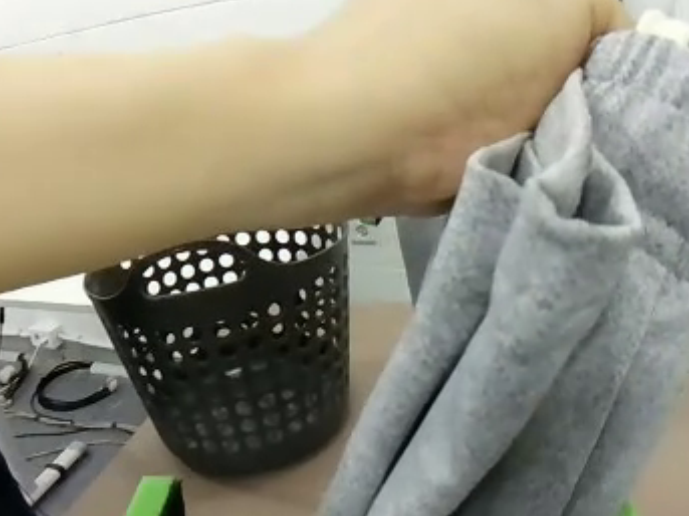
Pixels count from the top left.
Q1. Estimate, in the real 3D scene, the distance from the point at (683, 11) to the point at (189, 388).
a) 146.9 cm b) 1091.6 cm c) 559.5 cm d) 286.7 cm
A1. a)

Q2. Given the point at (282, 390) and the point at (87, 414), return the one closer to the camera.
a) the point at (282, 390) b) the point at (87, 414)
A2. a)

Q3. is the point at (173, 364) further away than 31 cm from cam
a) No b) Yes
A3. b)

